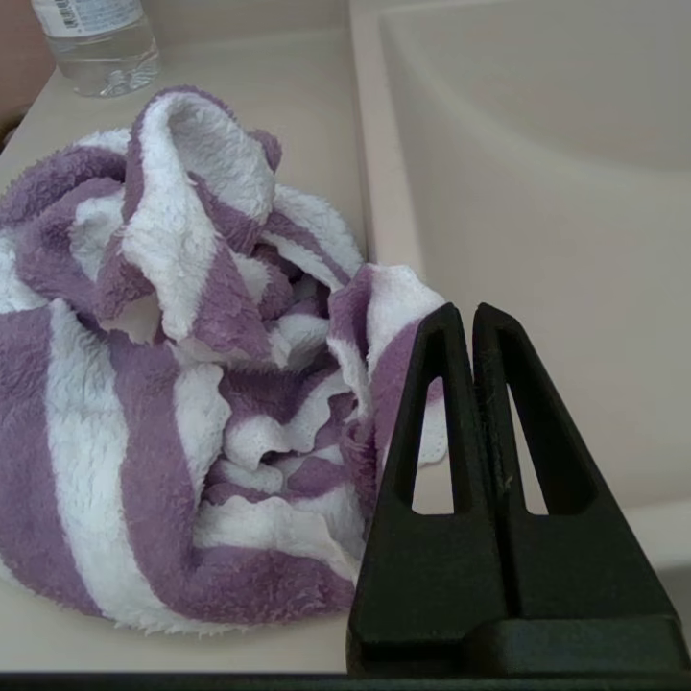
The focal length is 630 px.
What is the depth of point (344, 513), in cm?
17.8
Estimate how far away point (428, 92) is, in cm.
37.3
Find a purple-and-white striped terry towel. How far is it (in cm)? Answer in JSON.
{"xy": [182, 332], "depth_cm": 16.2}
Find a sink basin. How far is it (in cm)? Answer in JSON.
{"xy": [622, 147], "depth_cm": 40.2}
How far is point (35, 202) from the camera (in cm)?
22.8
